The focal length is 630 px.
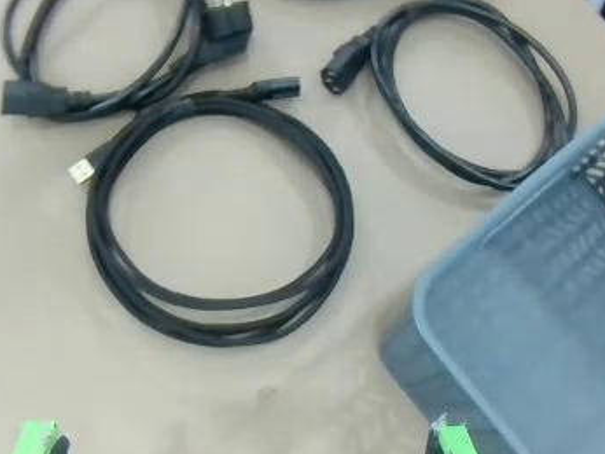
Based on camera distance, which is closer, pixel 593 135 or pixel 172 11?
pixel 593 135

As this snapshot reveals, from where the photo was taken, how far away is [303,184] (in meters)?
0.410

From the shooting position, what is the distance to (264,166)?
41.2 cm

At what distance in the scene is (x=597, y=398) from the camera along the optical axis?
14.99 inches

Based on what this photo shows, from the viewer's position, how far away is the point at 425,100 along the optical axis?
43.9 cm

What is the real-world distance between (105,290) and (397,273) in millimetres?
182

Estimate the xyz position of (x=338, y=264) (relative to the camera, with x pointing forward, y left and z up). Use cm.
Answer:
(38.0, -2.1, -2.2)

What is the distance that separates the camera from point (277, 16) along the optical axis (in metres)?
0.450

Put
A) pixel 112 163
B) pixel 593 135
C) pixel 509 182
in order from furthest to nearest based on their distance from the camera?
pixel 509 182, pixel 112 163, pixel 593 135

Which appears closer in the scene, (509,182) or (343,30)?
(509,182)

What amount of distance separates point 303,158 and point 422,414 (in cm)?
18.0

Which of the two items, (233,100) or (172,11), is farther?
(172,11)

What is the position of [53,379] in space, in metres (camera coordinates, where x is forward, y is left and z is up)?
(0.357, 0.151, -0.091)

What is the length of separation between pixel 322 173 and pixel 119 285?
0.142 metres

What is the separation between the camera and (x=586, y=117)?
0.449m

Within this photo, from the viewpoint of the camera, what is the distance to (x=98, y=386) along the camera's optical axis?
0.359 metres

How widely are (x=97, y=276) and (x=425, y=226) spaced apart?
0.694 feet

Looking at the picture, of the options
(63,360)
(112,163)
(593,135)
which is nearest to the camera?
(593,135)

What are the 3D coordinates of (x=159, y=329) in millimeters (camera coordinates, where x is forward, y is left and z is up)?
(366, 84, -60)

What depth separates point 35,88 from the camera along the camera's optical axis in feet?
1.235

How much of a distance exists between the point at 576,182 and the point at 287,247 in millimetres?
212

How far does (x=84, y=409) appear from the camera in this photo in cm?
35.4

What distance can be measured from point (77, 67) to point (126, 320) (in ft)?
0.607
